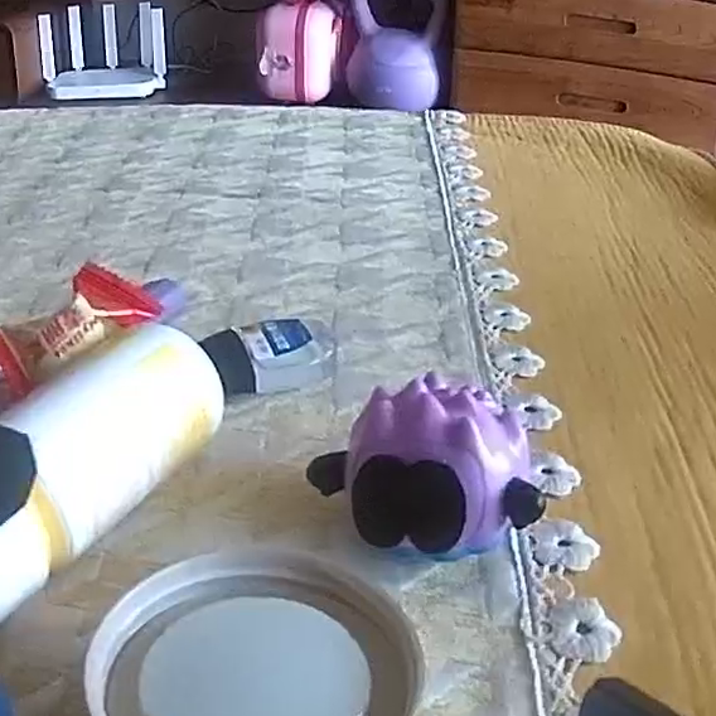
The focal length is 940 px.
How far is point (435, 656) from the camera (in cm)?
24.2
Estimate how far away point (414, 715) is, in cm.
19.5
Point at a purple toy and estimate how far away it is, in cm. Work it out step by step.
Position in the image: (435, 468)
Endpoints: (364, 541), (507, 407)
Size in the image = sqrt((507 - 364)^2 + (541 - 407)^2) = 196 px
Physical size: about 5.4 cm
Depth = focal length * physical size / size in the image = 940 * 5.4 / 196 = 25.9 cm
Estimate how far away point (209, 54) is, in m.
1.867
